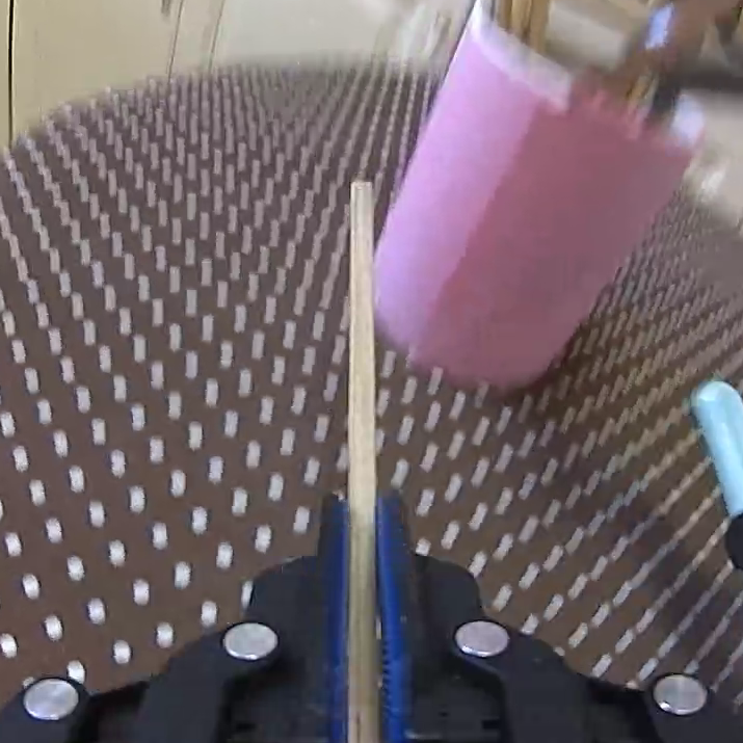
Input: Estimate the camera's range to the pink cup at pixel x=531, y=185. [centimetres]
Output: 15.4 cm
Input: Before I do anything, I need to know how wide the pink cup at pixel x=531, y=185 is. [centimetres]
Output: 7.0 cm
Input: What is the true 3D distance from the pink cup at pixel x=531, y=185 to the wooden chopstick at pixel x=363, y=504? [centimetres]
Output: 9.0 cm
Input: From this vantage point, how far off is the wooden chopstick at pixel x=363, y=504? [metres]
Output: 0.121 m
